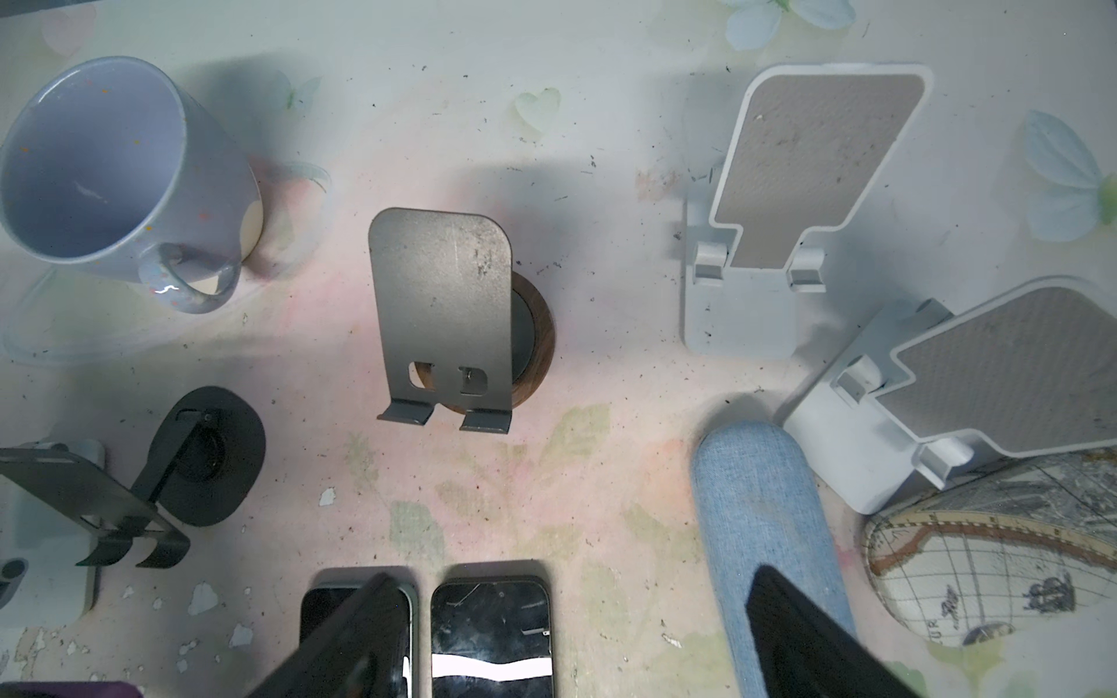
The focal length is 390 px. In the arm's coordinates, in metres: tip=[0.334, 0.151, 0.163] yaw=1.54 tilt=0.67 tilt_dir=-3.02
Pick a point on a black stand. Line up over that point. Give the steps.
Black stand: at (205, 460)
Spot straight below the gripper: (593, 502)
Error right in the image ≈ -0.258 m
Error up in the image ≈ 0.025 m
Image right, in the arm's axes = (cos(yaw), sin(yaw)) = (cos(1.54), sin(1.54)) = (0.031, 1.000)
Image up, in the arm's axes = (-sin(yaw), cos(yaw)) = (-1.000, 0.031)
Move = error right × image right + error up × image up = -0.258 × (0.031, 1.000) + 0.025 × (-1.000, 0.031) = (-0.033, -0.257) m
Target = tip + move = (0.334, 0.151) + (-0.033, -0.257) = (0.301, -0.106) m
Distance to move = √((-0.033)² + (-0.257)²) = 0.259 m
Already lined up (within 0.02 m)? 0.259 ≥ 0.02, so no
